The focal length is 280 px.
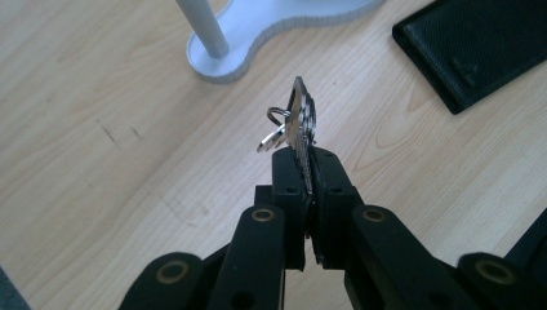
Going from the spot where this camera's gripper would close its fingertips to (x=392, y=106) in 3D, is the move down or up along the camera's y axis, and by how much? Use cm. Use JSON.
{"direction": "up", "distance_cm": 5.0}

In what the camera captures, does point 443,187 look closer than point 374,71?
Yes

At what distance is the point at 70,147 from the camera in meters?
0.265

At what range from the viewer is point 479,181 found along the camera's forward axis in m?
0.228

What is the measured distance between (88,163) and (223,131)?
13.2 cm

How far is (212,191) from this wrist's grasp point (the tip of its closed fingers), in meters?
0.149

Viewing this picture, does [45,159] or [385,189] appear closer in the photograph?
[385,189]

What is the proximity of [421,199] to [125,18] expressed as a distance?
0.329m

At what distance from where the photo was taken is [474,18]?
0.773ft

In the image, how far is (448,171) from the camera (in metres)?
0.231

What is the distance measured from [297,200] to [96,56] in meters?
0.294

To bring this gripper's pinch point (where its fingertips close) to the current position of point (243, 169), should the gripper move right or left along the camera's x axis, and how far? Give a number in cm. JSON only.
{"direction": "left", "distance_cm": 3.6}

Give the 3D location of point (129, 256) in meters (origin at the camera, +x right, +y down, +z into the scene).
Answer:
(-0.125, 0.088, 0.242)

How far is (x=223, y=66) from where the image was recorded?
0.250m

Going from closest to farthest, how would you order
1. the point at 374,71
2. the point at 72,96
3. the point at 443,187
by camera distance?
the point at 443,187 → the point at 374,71 → the point at 72,96

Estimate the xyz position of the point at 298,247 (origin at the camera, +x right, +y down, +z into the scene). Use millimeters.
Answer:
(7, 27, 83)

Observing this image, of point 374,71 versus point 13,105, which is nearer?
point 374,71

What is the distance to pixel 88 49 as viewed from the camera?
28.1cm

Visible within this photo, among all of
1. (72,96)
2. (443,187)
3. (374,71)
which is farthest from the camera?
(72,96)

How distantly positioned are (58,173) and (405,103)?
12.76 inches

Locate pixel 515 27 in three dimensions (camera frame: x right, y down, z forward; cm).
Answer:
(20.2, -10.6, 23.2)

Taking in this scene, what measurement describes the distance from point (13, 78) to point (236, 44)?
234mm

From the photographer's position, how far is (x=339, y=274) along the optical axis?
0.734 ft

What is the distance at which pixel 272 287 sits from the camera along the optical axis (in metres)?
0.052

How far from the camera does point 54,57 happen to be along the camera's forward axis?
0.283m

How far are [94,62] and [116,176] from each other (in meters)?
0.119

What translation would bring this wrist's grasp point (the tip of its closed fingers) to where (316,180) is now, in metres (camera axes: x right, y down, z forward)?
(0.004, 0.001, -0.022)
